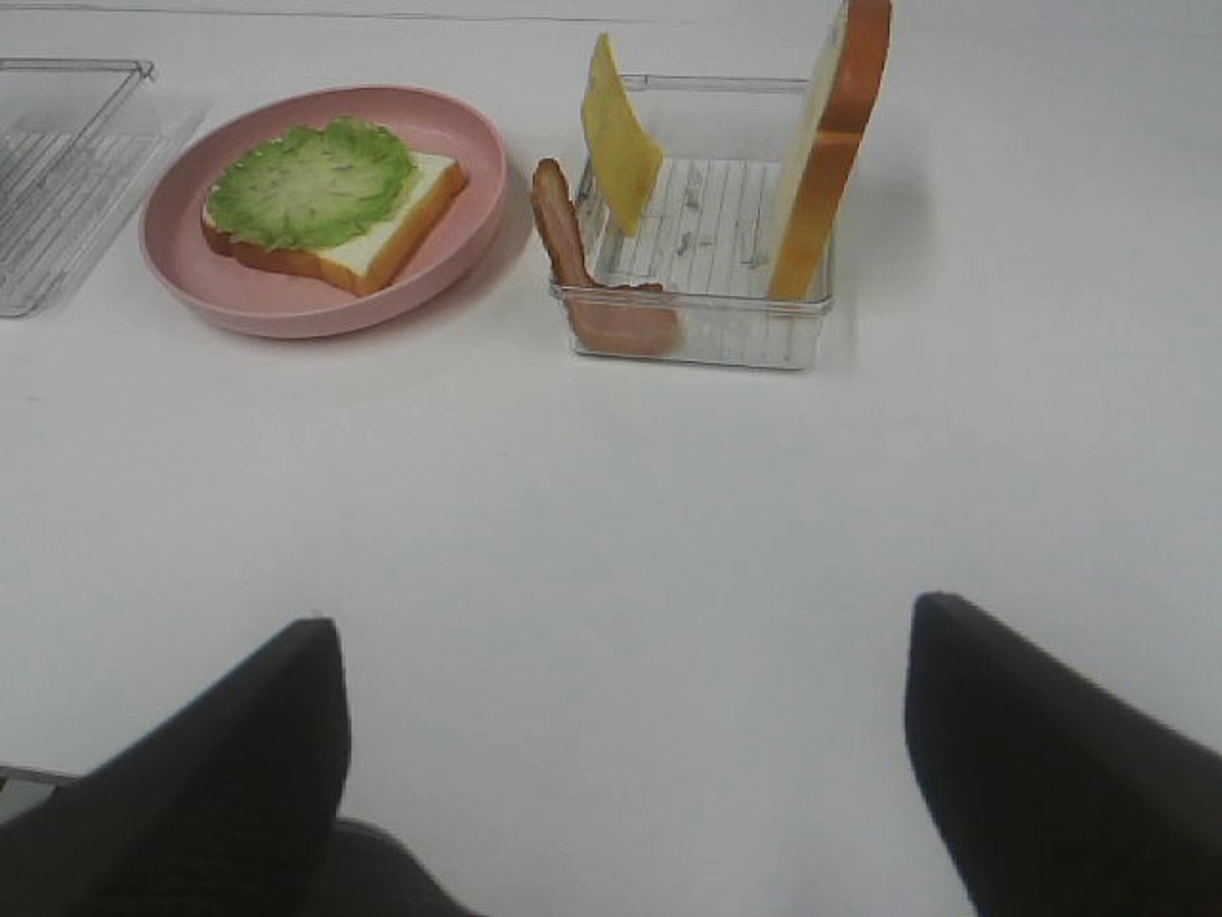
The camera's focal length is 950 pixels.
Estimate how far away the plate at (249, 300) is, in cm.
50.8
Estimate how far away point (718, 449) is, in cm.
43.9
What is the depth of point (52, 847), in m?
0.07
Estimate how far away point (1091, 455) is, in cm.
42.3
